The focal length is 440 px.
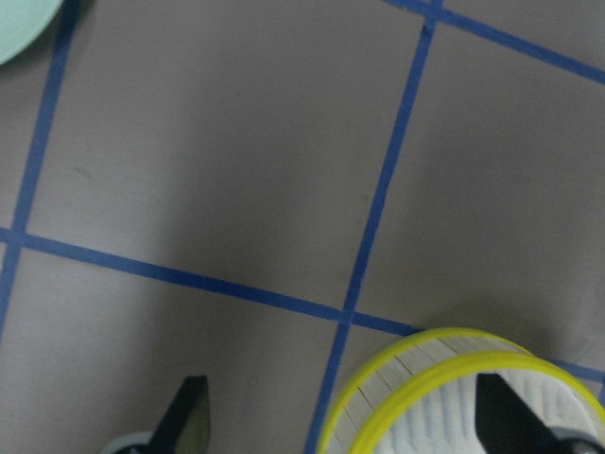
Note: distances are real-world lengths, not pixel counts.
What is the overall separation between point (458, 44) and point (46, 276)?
34.6 cm

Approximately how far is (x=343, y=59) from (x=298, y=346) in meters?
0.218

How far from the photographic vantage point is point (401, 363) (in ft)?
1.025

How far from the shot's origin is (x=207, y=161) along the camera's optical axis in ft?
1.032

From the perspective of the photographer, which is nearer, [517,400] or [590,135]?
[517,400]

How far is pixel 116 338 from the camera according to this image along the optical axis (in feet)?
1.034

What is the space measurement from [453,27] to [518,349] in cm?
24.7

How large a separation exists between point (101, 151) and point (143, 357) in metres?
0.150

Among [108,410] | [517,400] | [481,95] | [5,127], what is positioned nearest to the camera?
[517,400]

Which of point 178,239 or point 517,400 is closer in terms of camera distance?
point 517,400

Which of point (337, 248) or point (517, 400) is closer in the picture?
point (517, 400)

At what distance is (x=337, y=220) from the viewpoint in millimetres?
332

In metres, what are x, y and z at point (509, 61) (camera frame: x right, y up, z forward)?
(0.159, 0.129, 0.341)

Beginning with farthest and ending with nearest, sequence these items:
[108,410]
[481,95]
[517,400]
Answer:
[481,95]
[108,410]
[517,400]

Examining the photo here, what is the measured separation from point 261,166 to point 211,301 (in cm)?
10.6

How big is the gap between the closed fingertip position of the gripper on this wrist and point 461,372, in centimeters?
15.2

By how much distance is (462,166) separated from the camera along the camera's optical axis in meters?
0.343

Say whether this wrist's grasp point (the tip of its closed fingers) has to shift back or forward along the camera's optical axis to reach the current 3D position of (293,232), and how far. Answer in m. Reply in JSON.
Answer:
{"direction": "forward", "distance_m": 0.167}

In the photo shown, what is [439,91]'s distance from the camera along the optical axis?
13.19 inches

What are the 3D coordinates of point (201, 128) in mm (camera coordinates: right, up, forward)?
(-75, 70, 312)

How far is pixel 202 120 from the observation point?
31.2 cm

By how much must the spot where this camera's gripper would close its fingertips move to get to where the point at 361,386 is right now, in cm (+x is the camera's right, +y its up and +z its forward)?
(2.9, -6.0, 16.3)

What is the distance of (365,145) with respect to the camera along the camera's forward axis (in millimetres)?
330

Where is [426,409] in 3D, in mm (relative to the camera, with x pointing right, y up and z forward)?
(89, -135, 322)

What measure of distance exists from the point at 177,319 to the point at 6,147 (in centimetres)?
16.5

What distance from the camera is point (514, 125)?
1.135 ft

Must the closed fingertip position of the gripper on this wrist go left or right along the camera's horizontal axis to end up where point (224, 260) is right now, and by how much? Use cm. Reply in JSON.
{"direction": "left", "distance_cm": 7.2}
